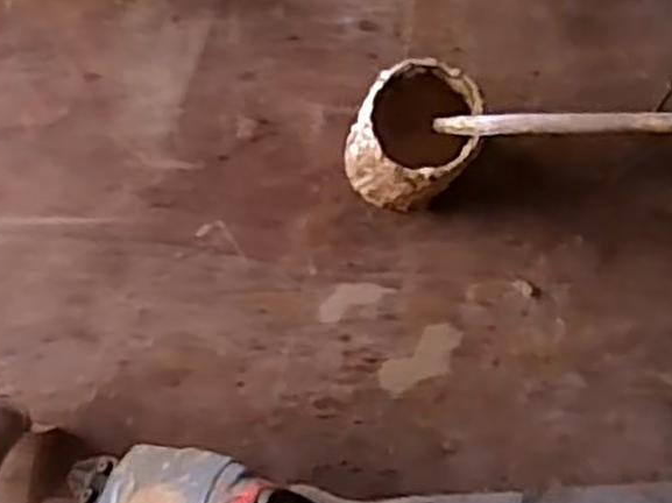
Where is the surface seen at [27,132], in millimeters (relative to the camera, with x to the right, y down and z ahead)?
(-182, -70, 551)

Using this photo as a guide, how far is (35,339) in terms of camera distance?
54.0 cm

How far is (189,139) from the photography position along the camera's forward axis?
0.560 meters

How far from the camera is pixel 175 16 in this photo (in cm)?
56.8

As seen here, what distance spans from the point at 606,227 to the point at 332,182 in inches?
6.79

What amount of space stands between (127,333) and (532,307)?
246 mm

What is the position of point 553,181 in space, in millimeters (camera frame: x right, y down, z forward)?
(135, -43, 573)

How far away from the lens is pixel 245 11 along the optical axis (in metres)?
0.571

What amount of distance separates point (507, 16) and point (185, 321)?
27.5 centimetres

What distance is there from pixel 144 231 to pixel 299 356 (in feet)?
0.392

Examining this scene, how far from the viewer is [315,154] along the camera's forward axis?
22.31 inches

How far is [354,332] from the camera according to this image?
55.6 cm

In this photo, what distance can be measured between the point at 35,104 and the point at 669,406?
1.401 feet

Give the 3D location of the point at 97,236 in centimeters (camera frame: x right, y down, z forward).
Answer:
(-14.1, -0.8, 54.5)

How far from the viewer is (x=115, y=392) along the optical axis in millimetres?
543

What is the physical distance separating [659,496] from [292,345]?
959 millimetres

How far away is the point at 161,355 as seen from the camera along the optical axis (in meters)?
0.542

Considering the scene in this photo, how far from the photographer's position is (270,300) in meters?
0.553
